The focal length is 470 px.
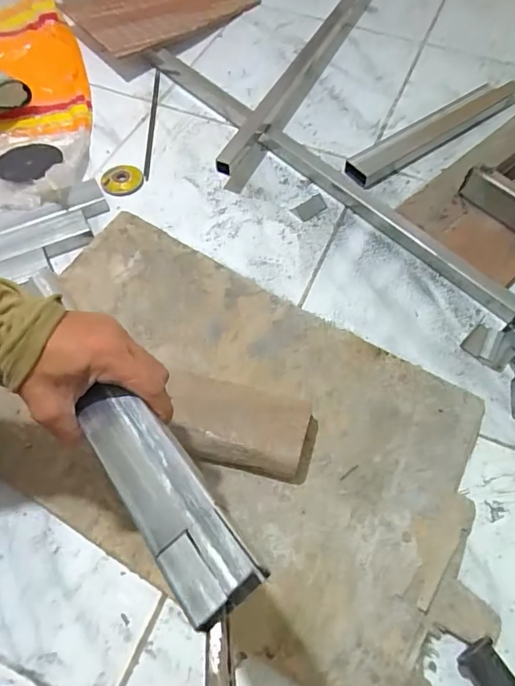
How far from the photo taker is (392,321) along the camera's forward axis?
2.119 feet

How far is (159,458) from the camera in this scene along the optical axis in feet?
1.076

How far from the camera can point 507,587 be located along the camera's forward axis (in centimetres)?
47.3

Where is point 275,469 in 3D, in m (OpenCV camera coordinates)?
(0.020, 0.136, 0.506)

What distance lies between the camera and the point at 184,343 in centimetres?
60.6

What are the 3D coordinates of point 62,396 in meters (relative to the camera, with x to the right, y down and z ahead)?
(-0.148, 0.041, 0.361)

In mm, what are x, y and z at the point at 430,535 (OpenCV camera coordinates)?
(181, 201, 486)

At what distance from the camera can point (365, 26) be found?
1.048 m

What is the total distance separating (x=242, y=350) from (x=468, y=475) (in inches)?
12.00

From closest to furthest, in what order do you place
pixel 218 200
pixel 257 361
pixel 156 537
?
1. pixel 156 537
2. pixel 257 361
3. pixel 218 200

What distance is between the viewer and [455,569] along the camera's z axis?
47.1cm

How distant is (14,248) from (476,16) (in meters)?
1.090

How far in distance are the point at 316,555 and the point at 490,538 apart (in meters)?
0.191

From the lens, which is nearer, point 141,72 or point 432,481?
point 432,481

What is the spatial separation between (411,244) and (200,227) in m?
0.321

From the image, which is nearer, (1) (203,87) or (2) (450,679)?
(2) (450,679)

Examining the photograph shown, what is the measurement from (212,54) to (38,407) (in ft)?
2.941

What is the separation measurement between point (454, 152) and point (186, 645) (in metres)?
0.843

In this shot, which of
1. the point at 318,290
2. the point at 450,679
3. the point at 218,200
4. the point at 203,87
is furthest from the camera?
the point at 203,87

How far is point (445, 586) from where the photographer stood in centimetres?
46.3

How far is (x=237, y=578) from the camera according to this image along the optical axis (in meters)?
0.263

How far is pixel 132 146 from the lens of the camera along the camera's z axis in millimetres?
823

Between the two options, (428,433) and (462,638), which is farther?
(428,433)
